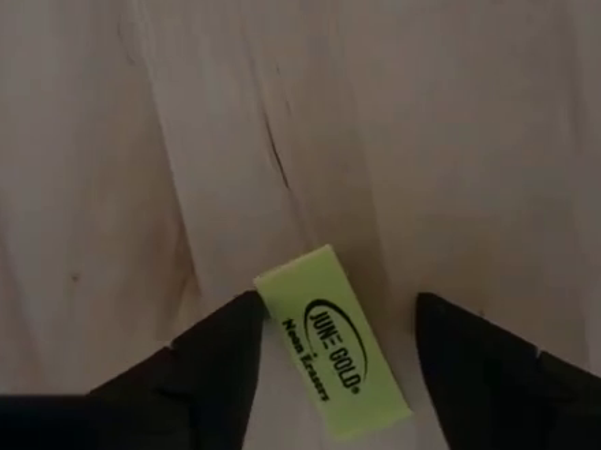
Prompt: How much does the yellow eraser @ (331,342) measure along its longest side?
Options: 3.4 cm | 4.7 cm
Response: 4.7 cm

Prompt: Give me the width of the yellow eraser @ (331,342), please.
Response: 2.0 cm

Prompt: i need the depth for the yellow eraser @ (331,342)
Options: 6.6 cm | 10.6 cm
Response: 10.6 cm

